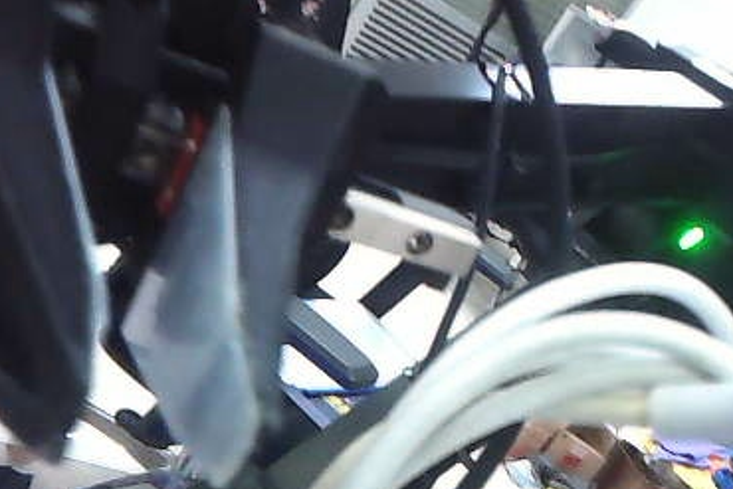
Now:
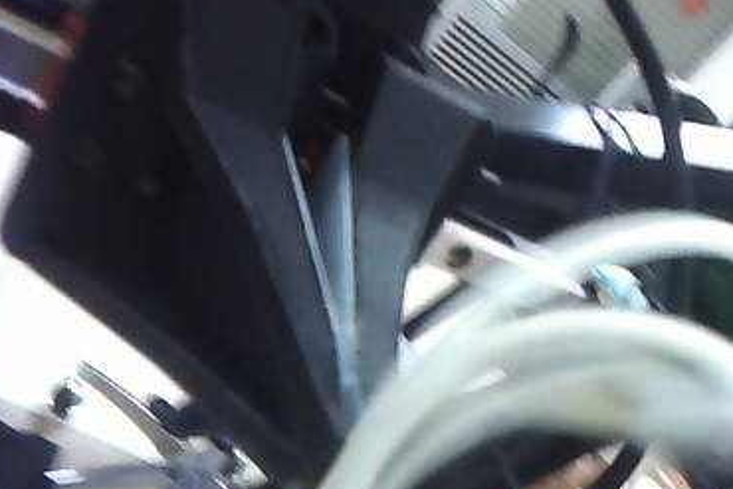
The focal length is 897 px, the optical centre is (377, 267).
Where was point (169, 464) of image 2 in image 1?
[154, 476]
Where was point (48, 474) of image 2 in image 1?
out of view
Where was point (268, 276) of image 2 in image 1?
moved
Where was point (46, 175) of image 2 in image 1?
moved
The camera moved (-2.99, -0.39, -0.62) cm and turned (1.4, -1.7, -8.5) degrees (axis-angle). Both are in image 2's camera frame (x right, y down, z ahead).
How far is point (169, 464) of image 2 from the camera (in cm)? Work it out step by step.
Same point in image 1: (154, 476)
Lens distortion: small
With the camera's turn undone = (154, 476) rotated by (-1.4, 1.7, 8.5) degrees = (151, 464)
Disparity in x = 151 - 169 = -18 px
Pixels from centre = 151 - 377 = -226 px
Depth = (focal length * move right - pixels from centre * move ahead) / disparity = (897 * (-2.99) - (-226) * (-0.62)) / (-18) = (-2682.03 - 140.12) / (-18) = -2822.15 / (-18) = 156.8 cm
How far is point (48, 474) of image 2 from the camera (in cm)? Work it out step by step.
Same point in image 1: out of view, so can't triangulate
Estimated depth ≈ 100.7 cm
